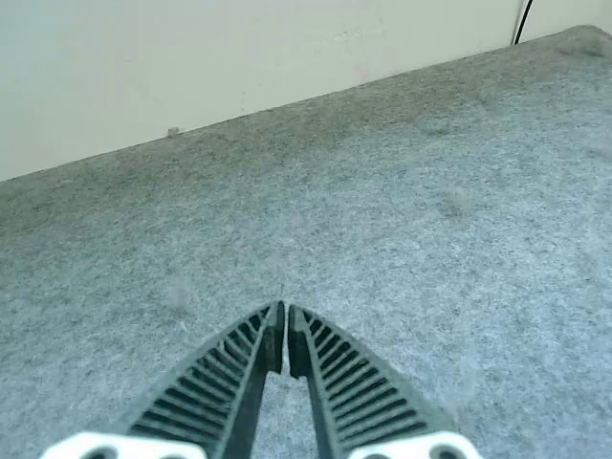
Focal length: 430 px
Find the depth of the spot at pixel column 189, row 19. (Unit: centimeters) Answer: It's 37 cm away.
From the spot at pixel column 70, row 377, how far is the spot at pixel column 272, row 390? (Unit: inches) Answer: It's about 4 in.
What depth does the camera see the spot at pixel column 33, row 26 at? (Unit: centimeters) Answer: About 33 cm from the camera.
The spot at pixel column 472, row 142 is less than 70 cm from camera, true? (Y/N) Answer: Y
